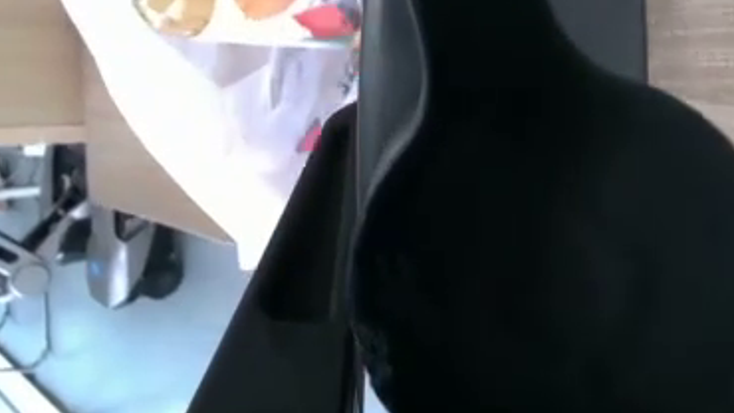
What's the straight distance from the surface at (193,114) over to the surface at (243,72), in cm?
Roughly 8.0 centimeters.
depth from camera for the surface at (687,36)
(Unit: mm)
Looks like 281 millimeters.
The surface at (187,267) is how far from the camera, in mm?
2111 millimeters, roughly.
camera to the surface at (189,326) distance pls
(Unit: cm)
Maybe 212.9 centimeters.
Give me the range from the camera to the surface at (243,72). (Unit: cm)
Around 49.6 centimeters.
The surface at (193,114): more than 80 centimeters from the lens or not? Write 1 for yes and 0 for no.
0
